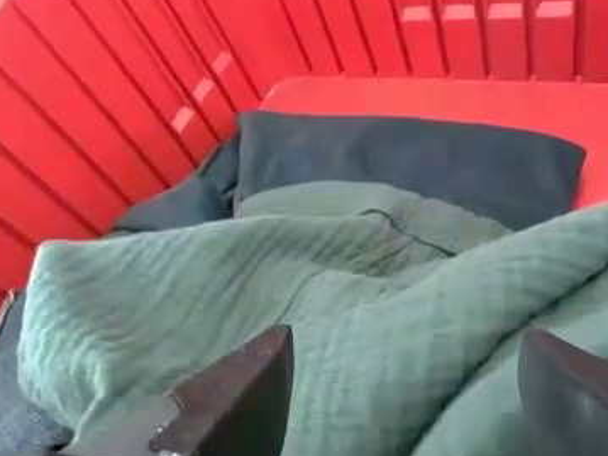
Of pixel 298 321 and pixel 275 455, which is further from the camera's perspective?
pixel 298 321

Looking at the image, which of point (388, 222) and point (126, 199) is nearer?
point (388, 222)

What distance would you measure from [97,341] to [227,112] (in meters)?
0.323

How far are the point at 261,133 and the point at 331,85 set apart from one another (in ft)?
0.367

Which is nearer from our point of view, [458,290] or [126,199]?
[458,290]

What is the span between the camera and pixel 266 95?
1.637 ft

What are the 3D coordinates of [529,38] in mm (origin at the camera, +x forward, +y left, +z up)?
(374, -155, 131)

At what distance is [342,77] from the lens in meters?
0.478

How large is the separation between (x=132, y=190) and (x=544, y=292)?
31.3 cm

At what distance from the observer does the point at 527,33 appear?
14.64 inches

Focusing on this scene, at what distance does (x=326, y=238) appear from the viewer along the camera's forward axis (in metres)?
0.247

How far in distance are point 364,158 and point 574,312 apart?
19.7cm

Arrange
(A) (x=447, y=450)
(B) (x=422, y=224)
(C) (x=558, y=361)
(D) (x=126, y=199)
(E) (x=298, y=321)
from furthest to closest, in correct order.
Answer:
1. (D) (x=126, y=199)
2. (B) (x=422, y=224)
3. (E) (x=298, y=321)
4. (A) (x=447, y=450)
5. (C) (x=558, y=361)

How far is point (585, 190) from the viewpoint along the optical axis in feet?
1.063

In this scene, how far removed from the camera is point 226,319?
0.655 feet

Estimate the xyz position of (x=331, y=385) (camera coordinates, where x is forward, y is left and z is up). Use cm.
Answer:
(15.3, -0.8, -4.5)

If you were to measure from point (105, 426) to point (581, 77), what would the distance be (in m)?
0.373

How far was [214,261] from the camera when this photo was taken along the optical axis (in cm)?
21.9

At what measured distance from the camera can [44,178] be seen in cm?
34.4

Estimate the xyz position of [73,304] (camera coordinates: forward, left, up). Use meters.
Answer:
(0.183, 0.075, -0.025)

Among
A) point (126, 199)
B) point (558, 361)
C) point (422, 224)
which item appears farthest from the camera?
point (126, 199)

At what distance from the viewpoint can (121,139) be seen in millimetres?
386

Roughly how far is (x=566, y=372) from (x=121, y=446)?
0.065 m
